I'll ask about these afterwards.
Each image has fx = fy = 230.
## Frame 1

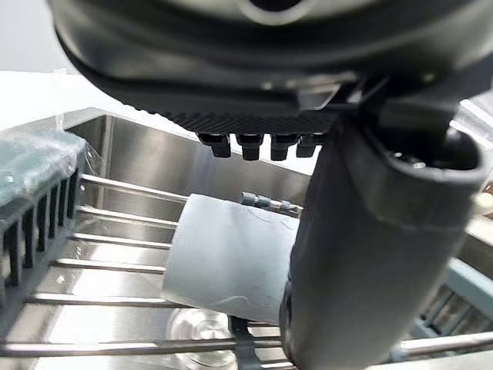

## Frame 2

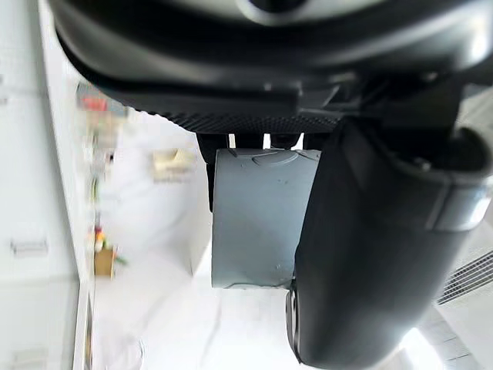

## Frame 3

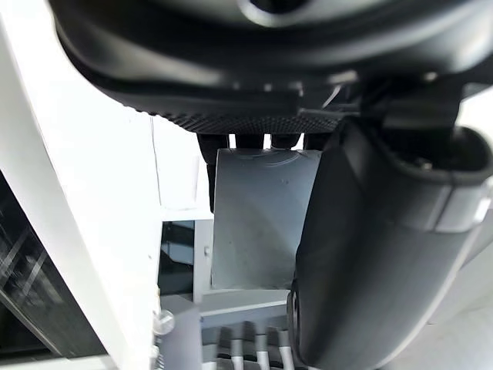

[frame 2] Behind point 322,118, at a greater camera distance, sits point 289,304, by 2.8 cm.
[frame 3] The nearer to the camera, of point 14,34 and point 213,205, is point 213,205.
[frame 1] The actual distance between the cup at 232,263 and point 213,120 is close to 9.7 cm.
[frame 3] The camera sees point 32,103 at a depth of 16.2 cm.
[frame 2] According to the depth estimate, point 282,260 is 10.3 cm from the camera.
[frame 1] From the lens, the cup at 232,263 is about 14.5 cm away.
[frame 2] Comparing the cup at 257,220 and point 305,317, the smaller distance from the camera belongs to point 305,317.
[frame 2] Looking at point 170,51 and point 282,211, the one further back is point 282,211.
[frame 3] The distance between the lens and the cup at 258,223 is 9.7 cm.
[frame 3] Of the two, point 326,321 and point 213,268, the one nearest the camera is point 326,321.
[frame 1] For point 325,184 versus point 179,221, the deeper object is point 179,221.
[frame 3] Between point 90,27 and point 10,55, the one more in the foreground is point 90,27.
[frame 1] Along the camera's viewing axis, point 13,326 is 11.5 cm out.
